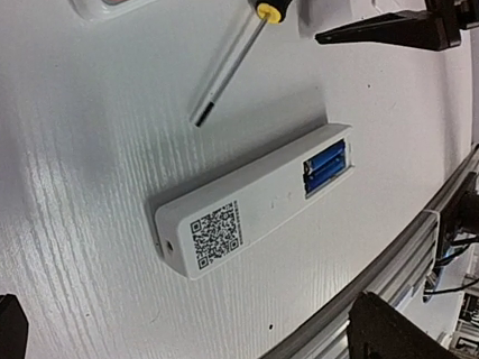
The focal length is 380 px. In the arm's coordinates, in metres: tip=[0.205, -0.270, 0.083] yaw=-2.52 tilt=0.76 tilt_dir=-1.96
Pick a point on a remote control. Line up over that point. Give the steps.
Remote control: at (258, 209)
Spot straight below the gripper: (71, 240)
Offset right in the image ≈ 0.089 m
Offset up in the image ≈ 0.004 m
Image right, in the arm's axes = (cos(yaw), sin(yaw)) = (cos(-2.52), sin(-2.52)) = (-0.813, -0.582)
Image up, in the arm's axes = (-sin(yaw), cos(yaw)) = (0.582, -0.813)
Move = offset right * image right + offset up * image up = 0.089 * (-0.813, -0.582) + 0.004 * (0.582, -0.813) = (-0.070, -0.055) m
New position = tip + move = (0.205, -0.270) + (-0.070, -0.055) = (0.135, -0.325) m
Distance to move = sqrt((-0.070)^2 + (-0.055)^2) = 0.089 m
Lined up to begin with (within 0.02 m)? 0.089 >= 0.02, so no
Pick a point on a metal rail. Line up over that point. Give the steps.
Metal rail: at (420, 233)
Spot straight below the gripper: (71, 240)
Offset right in the image ≈ 0.404 m
Offset up in the image ≈ -0.097 m
Image right, in the arm's axes = (cos(yaw), sin(yaw)) = (cos(-2.52), sin(-2.52)) = (-0.813, -0.582)
Image up, in the arm's axes = (-sin(yaw), cos(yaw)) = (0.582, -0.813)
Move = offset right * image right + offset up * image up = 0.404 * (-0.813, -0.582) + (-0.097) * (0.582, -0.813) = (-0.385, -0.156) m
New position = tip + move = (0.205, -0.270) + (-0.385, -0.156) = (-0.180, -0.426) m
Distance to move = sqrt((-0.385)^2 + (-0.156)^2) = 0.415 m
Lined up to begin with (within 0.02 m)? 0.415 >= 0.02, so no
